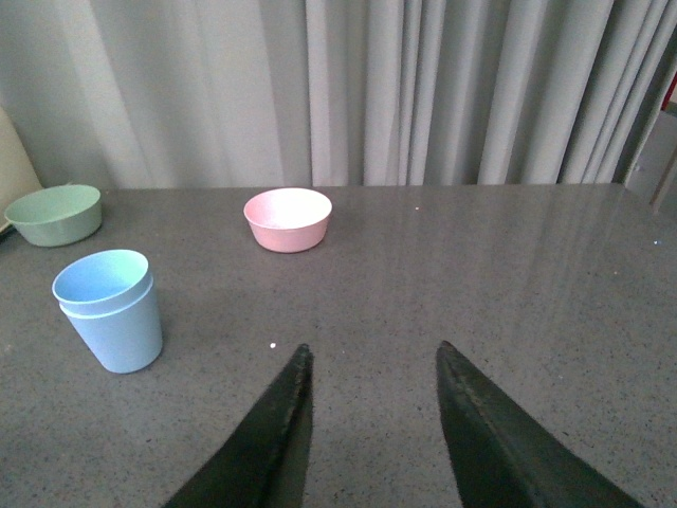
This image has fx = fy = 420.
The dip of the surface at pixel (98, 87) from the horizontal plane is 86 degrees.
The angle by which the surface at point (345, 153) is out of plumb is 2 degrees.
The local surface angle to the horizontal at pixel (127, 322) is 84 degrees.
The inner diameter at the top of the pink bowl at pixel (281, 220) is 11.5 cm.
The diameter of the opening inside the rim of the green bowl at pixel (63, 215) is 11.2 cm.
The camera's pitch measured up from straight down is 57 degrees.
